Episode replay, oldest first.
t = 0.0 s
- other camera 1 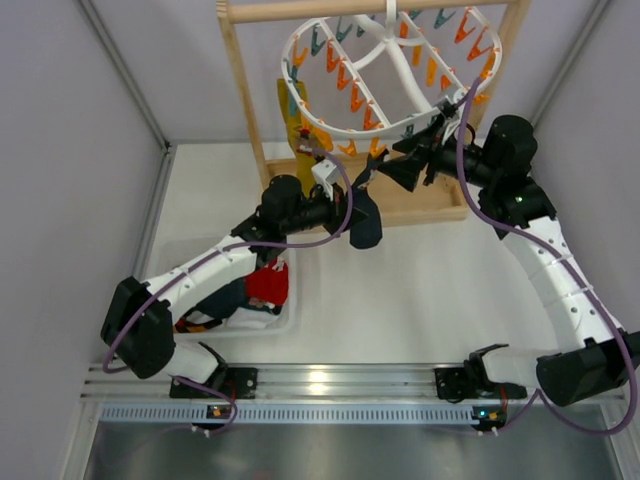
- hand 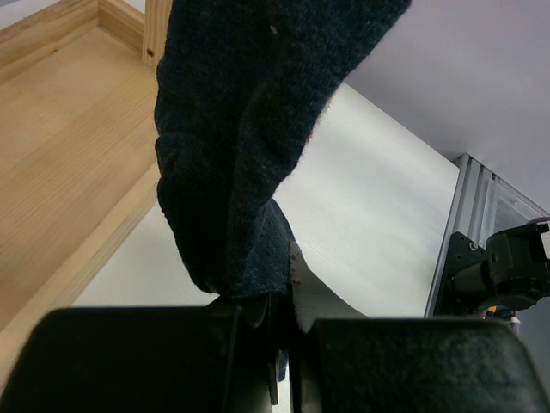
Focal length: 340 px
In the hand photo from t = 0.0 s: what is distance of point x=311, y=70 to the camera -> 61 mm.
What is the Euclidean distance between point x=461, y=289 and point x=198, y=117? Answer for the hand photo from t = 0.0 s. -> 495 mm.
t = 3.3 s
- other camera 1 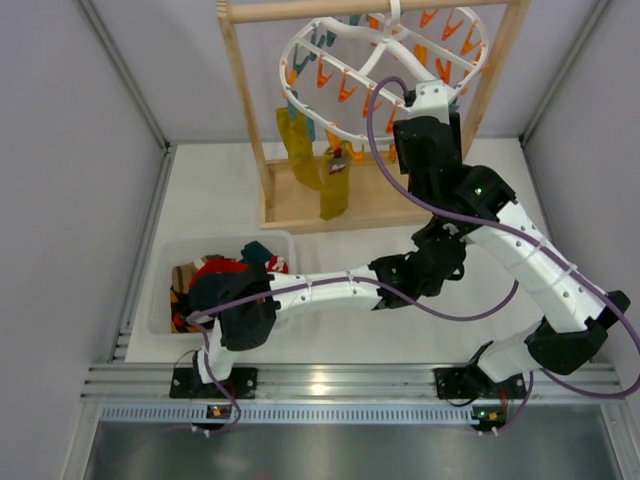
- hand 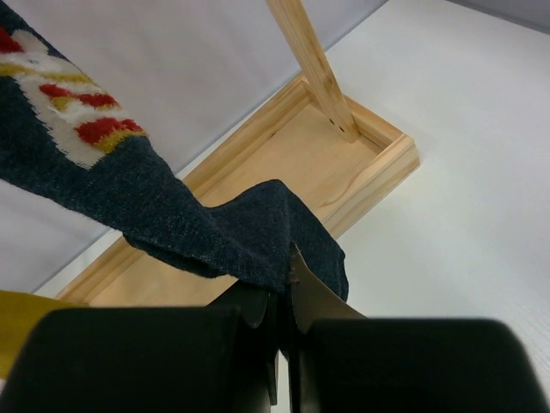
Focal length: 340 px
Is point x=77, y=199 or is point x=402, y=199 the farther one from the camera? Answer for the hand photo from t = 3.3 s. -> Point x=402, y=199.
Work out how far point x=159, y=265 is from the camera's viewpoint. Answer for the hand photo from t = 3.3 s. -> 540 mm.
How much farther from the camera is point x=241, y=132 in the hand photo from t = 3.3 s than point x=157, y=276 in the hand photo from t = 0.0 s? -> 166 mm.
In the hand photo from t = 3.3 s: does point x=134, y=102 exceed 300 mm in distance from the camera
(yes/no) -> Yes.
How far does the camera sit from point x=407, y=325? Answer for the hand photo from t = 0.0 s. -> 33 mm.
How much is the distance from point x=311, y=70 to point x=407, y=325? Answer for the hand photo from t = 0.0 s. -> 46 mm.
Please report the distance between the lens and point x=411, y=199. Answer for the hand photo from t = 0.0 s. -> 564 mm.
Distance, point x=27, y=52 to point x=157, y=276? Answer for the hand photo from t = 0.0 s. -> 308 mm.
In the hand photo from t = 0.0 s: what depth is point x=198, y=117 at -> 88 mm.
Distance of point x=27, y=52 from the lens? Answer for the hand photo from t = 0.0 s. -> 392 mm.
